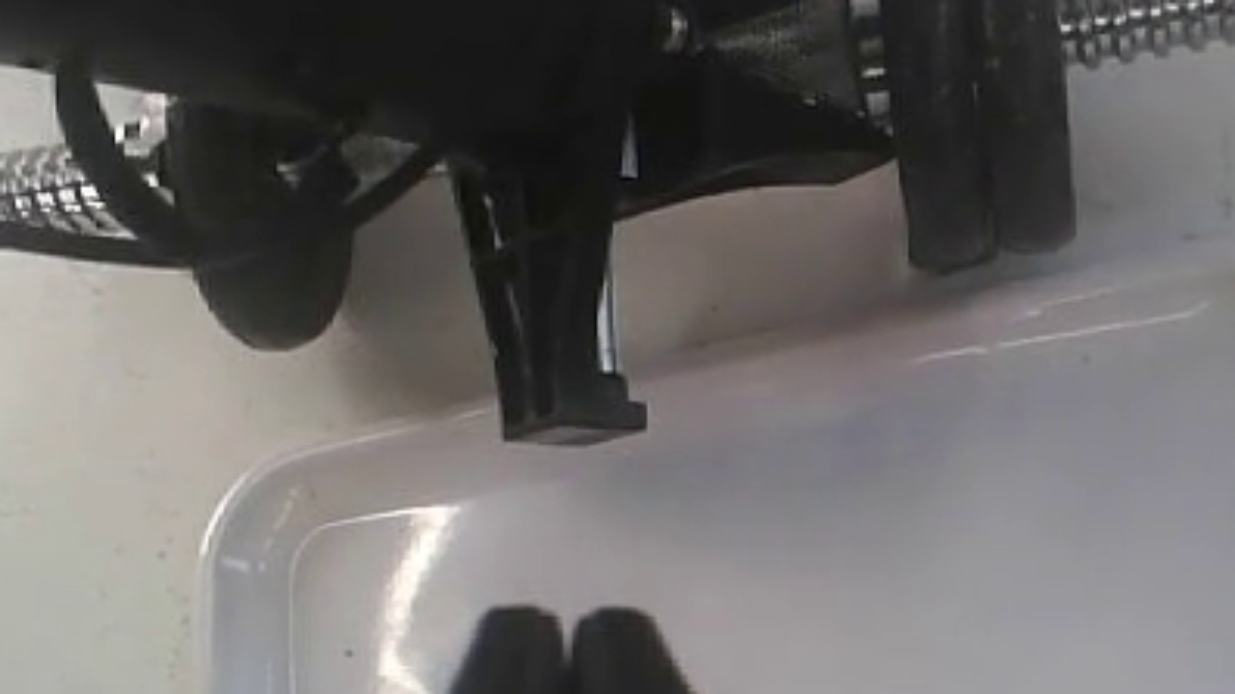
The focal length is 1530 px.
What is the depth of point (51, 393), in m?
0.439
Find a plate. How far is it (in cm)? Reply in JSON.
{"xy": [1021, 17], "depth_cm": 27.0}
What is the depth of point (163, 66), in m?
0.257
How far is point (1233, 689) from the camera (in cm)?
29.5
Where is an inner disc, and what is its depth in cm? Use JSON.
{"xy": [916, 29], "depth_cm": 27.6}
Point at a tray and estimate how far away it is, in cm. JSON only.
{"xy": [1099, 686], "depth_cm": 30.3}
